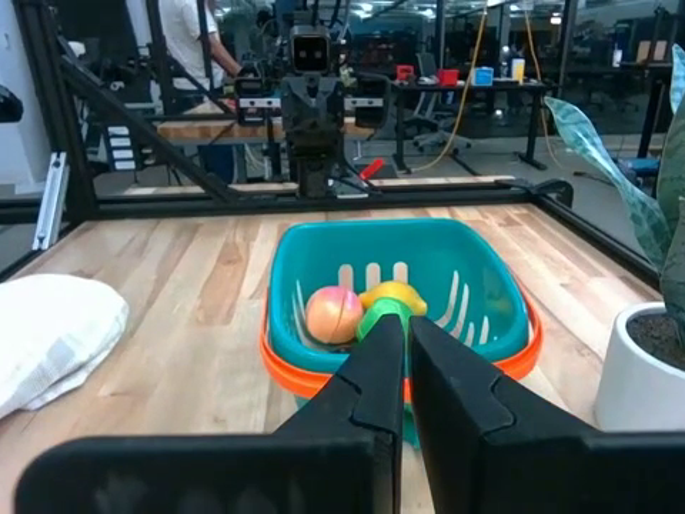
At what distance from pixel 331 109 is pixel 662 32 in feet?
12.889

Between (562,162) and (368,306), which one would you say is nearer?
(368,306)

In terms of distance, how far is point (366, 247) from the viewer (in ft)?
1.760

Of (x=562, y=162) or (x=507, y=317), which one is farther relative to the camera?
(x=562, y=162)

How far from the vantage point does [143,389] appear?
0.464 metres

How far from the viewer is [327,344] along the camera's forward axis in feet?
1.650

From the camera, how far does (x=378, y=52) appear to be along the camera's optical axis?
3.672 metres

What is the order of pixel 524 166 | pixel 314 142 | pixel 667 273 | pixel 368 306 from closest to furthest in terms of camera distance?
pixel 667 273 → pixel 368 306 → pixel 314 142 → pixel 524 166

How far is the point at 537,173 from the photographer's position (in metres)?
3.480

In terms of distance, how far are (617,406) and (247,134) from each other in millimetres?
1711

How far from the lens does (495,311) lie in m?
0.399

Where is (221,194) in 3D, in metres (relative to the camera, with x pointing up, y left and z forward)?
(0.119, 0.230, 0.909)

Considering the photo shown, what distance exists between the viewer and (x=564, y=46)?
3.692m

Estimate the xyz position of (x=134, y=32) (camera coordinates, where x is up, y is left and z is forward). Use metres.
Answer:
(1.256, 1.155, 2.648)

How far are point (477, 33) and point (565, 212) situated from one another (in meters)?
3.323

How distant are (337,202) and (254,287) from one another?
322mm

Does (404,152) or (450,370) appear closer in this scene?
(450,370)

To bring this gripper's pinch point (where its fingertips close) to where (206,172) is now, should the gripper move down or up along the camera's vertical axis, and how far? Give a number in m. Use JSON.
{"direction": "up", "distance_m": 0.180}

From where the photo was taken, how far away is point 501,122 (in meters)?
3.832

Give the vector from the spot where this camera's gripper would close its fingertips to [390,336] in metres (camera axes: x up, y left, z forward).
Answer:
(0.003, 0.007, -0.016)

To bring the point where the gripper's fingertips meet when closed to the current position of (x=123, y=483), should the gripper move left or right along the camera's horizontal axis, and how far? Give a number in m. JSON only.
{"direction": "left", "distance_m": 0.033}

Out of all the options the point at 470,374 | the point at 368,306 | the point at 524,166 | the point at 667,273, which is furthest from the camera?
the point at 524,166

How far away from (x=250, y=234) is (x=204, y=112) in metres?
1.352

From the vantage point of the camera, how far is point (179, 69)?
234.3cm

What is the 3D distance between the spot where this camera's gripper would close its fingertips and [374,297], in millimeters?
399

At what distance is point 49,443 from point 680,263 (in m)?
0.514

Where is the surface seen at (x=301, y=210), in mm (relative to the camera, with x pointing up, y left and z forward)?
(89, 77, 906)
